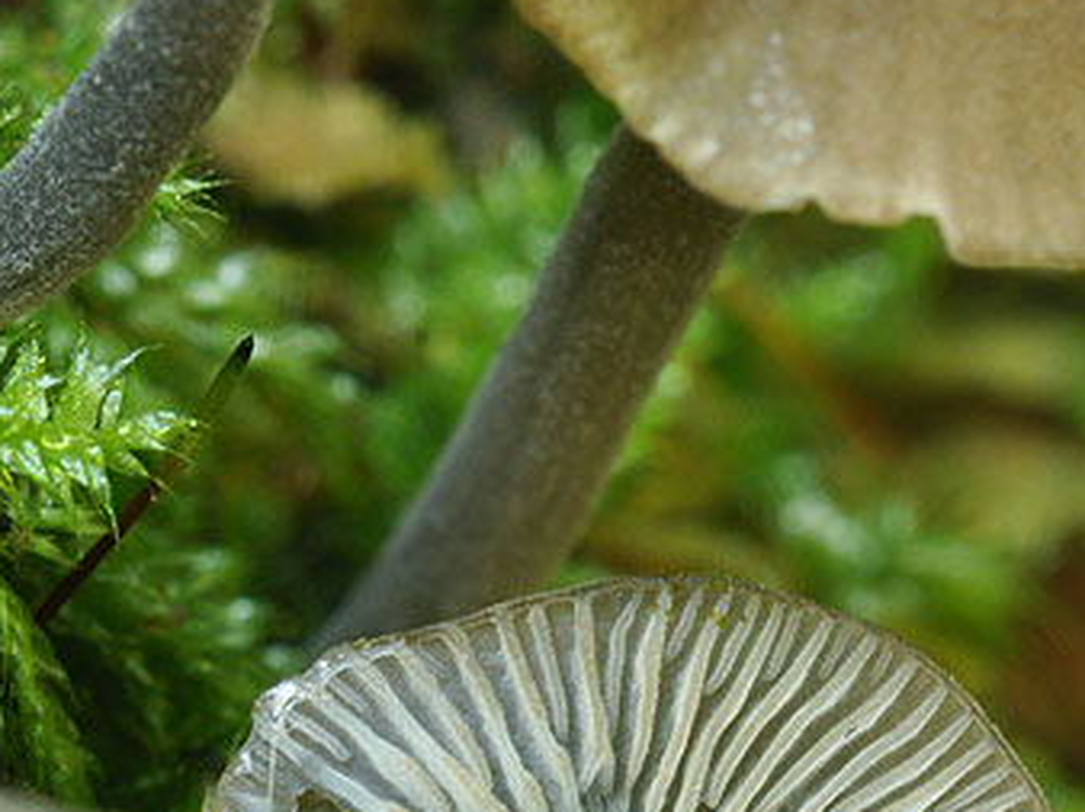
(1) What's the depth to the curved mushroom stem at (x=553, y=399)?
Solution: Depth: 57 mm.
